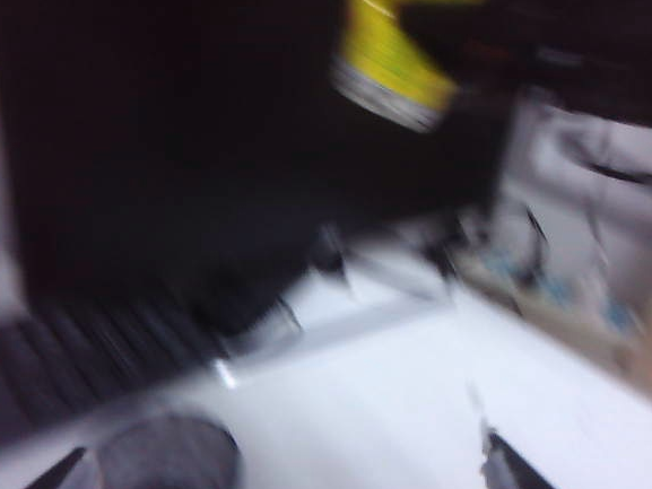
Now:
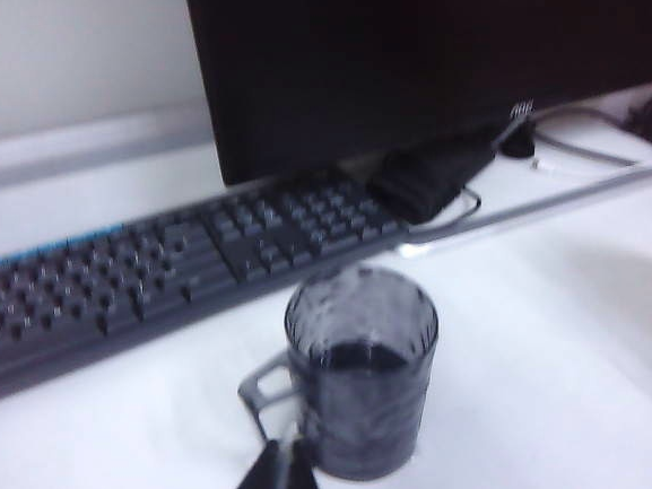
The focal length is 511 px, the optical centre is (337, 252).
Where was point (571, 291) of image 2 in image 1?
[370, 408]
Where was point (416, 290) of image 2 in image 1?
[221, 426]
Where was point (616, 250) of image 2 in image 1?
[407, 366]
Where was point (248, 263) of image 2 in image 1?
[42, 394]
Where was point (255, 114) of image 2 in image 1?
[65, 239]
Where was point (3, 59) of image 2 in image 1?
out of view
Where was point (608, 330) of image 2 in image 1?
[399, 444]
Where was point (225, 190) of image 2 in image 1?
[23, 307]
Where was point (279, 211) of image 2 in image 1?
[86, 332]
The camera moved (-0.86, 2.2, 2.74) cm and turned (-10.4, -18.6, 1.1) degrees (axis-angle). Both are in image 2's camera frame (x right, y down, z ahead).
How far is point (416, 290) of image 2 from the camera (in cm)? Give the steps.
Same point in image 1: (221, 426)
Lens distortion: small
Corrected for the turn = (221, 426) rotated by (10.4, 18.6, -1.1) degrees = (393, 325)
Disparity in y = 325 - 290 = 35 px
Pixels from centre = 325 - 252 = 73 px
Depth = (focal length · move down - pixels from centre · move ahead) / disparity = (511 · 2.2 - 73 · 2.74) / 35 = (1124.2 - 200.02) / 35 = 924.18 / 35 = 26.4 cm
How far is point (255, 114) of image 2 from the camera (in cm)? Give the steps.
Same point in image 1: (65, 239)
Lens distortion: small
Corrected for the turn = (65, 239) rotated by (10.4, 18.6, -1.1) degrees = (248, 154)
Disparity in y = 154 - 114 = 40 px
Pixels from centre = 154 - 252 = -98 px
Depth = (focal length · move down - pixels from centre · move ahead) / disparity = (511 · 2.2 - (-98) · 2.74) / 40 = (1124.2 - (-268.52)) / 40 = 1392.72 / 40 = 34.8 cm
